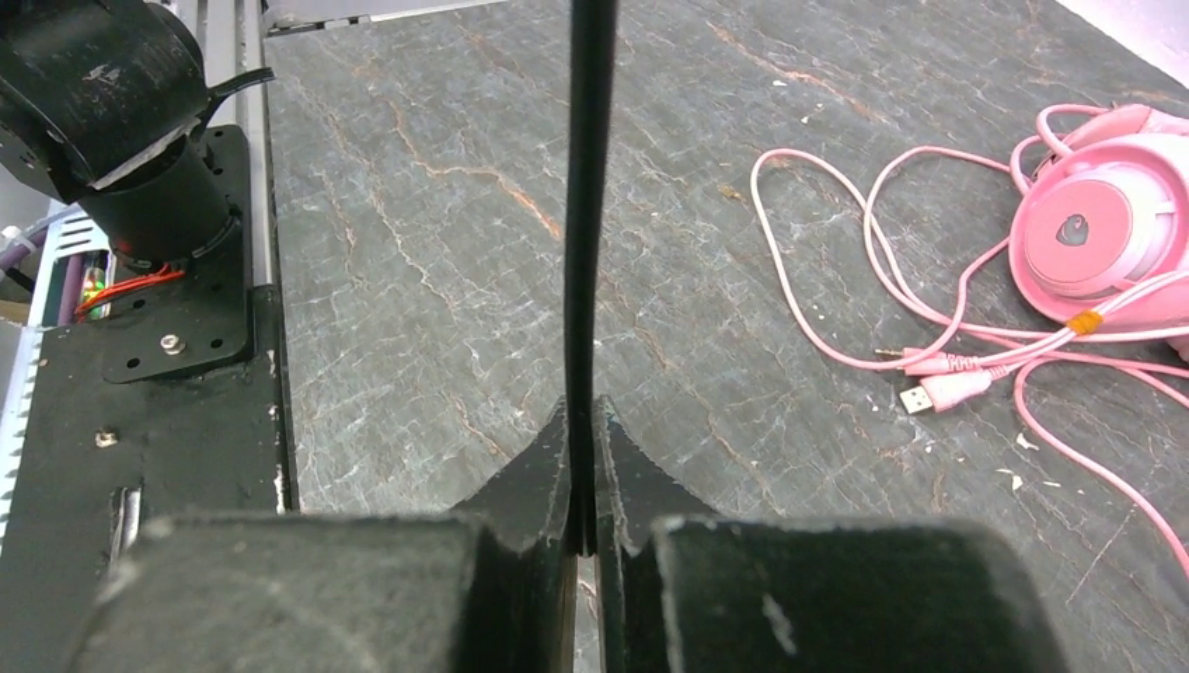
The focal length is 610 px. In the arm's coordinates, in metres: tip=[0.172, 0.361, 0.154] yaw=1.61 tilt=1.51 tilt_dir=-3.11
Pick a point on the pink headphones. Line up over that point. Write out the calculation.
Pink headphones: at (1099, 225)
Spot straight below the gripper: (573, 566)
Gap right in the image ≈ 0.258 m
Gap up in the image ≈ 0.147 m
Image right, in the arm's axes = (cos(yaw), sin(yaw)) = (cos(1.61), sin(1.61)) = (-0.039, 0.999)
Image up, in the arm's axes = (-sin(yaw), cos(yaw)) = (-0.999, -0.039)
Move = gap right * image right + gap up * image up = 0.258 * (-0.039, 0.999) + 0.147 * (-0.999, -0.039) = (-0.157, 0.252) m
Goal = tip + move = (0.172, 0.361) + (-0.157, 0.252) = (0.015, 0.613) m
Distance to move = sqrt((-0.157)^2 + 0.252^2) = 0.297 m
Lined up already (within 0.02 m)? 0.297 >= 0.02, so no
